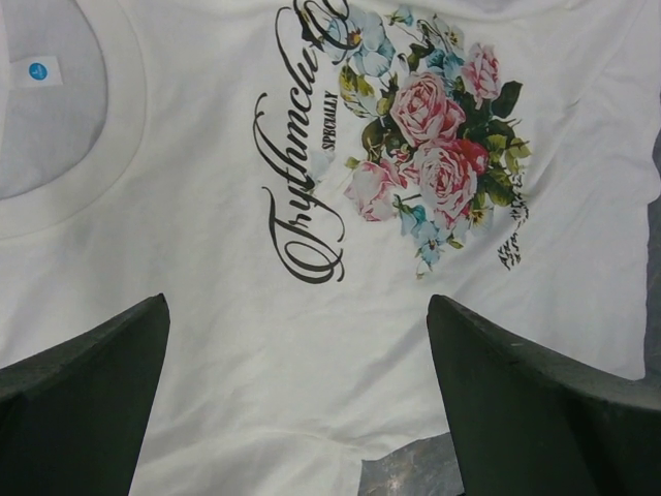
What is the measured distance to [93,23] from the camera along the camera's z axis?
0.245 m

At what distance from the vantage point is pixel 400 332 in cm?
37.6

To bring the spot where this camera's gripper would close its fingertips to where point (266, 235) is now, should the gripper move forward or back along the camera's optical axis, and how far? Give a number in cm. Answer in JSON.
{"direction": "forward", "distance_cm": 16.2}

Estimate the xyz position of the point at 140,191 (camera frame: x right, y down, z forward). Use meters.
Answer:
(-0.116, -0.034, 0.266)

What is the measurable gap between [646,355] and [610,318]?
109mm

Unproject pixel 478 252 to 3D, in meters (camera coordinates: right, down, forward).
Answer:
(0.134, 0.004, 0.415)

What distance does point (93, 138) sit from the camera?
251 millimetres

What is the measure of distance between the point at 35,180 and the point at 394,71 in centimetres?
26.3

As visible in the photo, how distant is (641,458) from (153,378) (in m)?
0.116

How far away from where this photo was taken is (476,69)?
1.295 ft

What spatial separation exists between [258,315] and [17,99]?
0.193 metres

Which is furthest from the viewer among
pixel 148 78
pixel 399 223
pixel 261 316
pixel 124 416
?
pixel 399 223

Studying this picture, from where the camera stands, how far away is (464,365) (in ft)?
0.386

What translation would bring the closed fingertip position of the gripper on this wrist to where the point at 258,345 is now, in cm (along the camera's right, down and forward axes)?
(-4.0, 5.0, 16.5)

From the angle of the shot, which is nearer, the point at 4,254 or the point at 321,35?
the point at 4,254

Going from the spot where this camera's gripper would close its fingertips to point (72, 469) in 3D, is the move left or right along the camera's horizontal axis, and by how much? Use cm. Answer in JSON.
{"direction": "left", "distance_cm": 3.9}

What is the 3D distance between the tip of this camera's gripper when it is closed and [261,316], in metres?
0.171

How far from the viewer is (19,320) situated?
23.7 centimetres

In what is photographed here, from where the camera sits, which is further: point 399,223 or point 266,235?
point 399,223

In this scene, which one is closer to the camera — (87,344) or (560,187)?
(87,344)

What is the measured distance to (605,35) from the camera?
1.576ft

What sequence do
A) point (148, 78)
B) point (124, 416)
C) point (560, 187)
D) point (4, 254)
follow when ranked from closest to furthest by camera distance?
point (124, 416), point (4, 254), point (148, 78), point (560, 187)

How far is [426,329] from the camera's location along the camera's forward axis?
0.390 meters

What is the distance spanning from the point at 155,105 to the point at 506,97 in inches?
12.25

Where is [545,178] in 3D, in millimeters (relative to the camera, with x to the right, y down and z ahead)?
(212, -69, 453)

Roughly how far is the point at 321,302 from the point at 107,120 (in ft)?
0.619

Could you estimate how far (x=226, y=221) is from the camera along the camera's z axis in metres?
0.295
